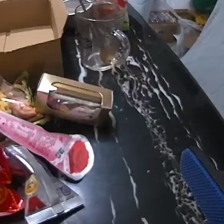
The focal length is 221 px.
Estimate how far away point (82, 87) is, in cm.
30.4
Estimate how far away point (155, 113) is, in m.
0.332
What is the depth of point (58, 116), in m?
0.305
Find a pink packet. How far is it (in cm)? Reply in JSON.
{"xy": [55, 145], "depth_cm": 26.7}
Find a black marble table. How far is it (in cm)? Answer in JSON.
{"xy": [130, 195], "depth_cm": 23.5}
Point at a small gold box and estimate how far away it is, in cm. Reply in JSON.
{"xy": [73, 102], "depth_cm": 29.4}
